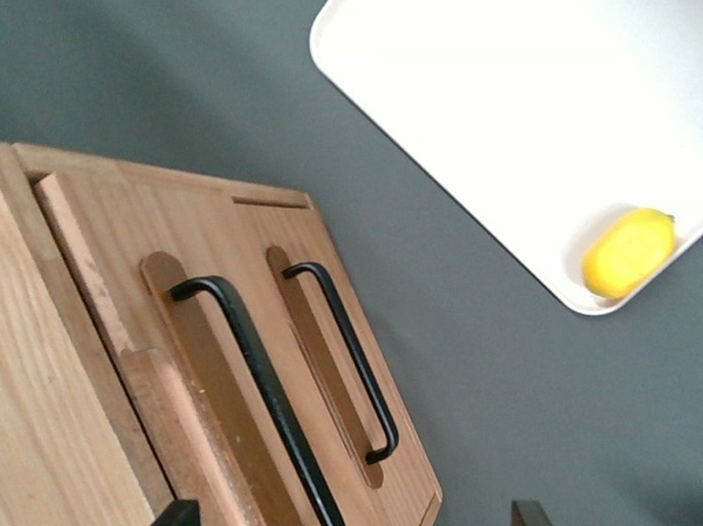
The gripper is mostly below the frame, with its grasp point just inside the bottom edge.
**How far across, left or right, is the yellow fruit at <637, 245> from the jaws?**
From here, 20.8 cm to the right.

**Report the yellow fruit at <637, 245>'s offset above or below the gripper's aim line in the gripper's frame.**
A correction of 8.5 cm up.

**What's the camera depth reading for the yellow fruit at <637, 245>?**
About 41.2 cm from the camera.

